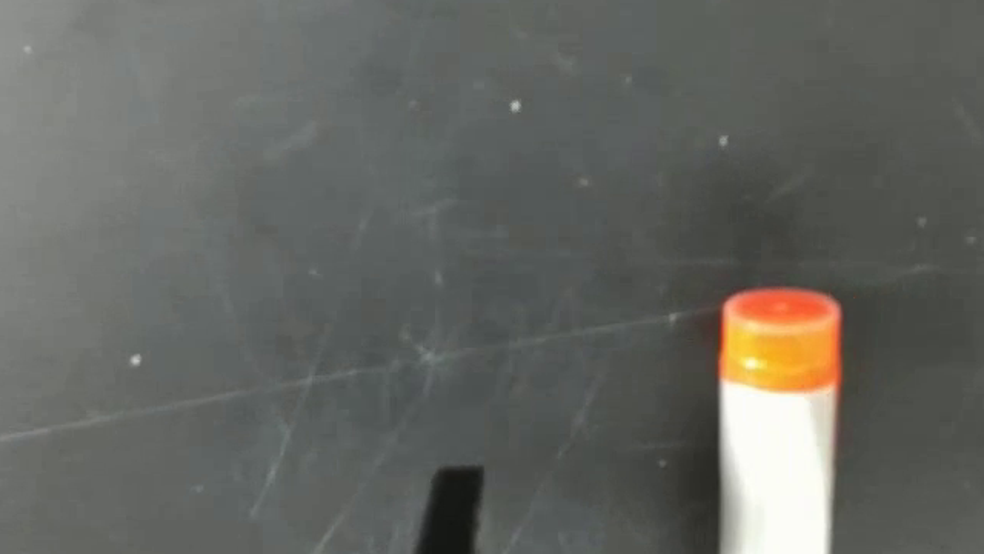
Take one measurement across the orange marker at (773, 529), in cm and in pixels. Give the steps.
Actual span ≈ 1.6 cm
Endpoints: (720, 528), (830, 531)
Span in pixels = sqrt((830 - 720)^2 + (531 - 528)^2) = 110 px
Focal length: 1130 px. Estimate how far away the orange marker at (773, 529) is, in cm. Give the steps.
Distance from the camera = focal length * actual span / span in pixels = 1130 * 1.6 / 110 = 16.4 cm
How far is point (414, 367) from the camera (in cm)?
16.7
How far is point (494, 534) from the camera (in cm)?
18.0
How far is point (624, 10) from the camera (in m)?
0.15
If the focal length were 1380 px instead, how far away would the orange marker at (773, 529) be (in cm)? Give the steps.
Distance from the camera = focal length * actual span / span in pixels = 1380 * 1.6 / 110 = 20.1 cm
